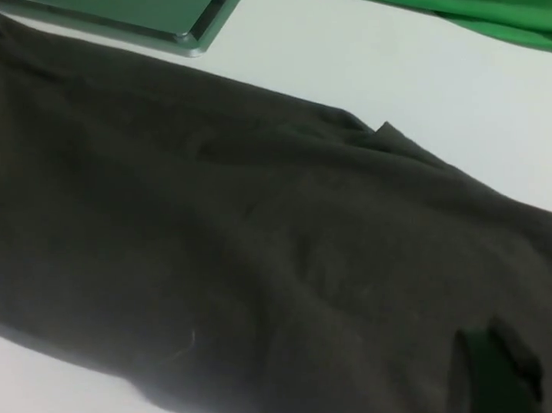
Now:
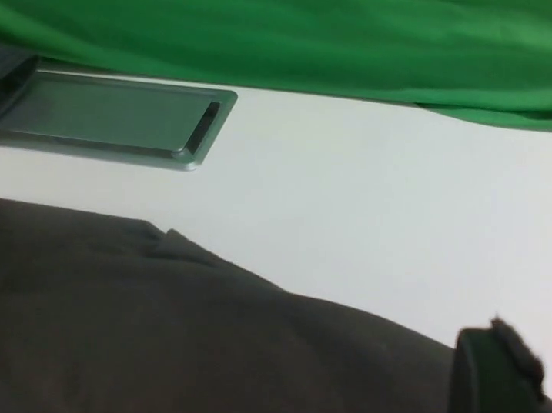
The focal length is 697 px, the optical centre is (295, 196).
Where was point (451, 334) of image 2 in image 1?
hidden
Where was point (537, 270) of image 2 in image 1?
[540, 192]
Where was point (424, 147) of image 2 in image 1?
[438, 57]
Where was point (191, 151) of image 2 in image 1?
[195, 37]
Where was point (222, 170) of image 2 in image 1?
[227, 59]
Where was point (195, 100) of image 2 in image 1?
out of view
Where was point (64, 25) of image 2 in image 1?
out of view
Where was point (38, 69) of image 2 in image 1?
out of view
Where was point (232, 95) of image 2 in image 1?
out of view
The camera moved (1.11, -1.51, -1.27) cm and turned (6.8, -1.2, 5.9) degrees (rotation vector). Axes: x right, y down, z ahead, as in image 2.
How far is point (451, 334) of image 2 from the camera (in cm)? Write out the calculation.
Match in image 1: hidden, so can't triangulate
Estimated depth ≈ 44.8 cm
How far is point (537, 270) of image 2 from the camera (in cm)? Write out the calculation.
Match in image 1: (540, 192)
Lens distortion: small
Corrected for the turn = (540, 192) rotated by (-6.8, 1.2, -5.9) degrees = (560, 249)
Shift in x = 560 − 537 = 23 px
Pixels from centre = 560 − 295 = 265 px
Depth = (focal length × move right − pixels from centre × move ahead) / shift = (697 × 1.11 − 265 × (-1.27)) / 23 = (773.67 − (-336.55)) / 23 = 1110.22 / 23 = 48.3 cm
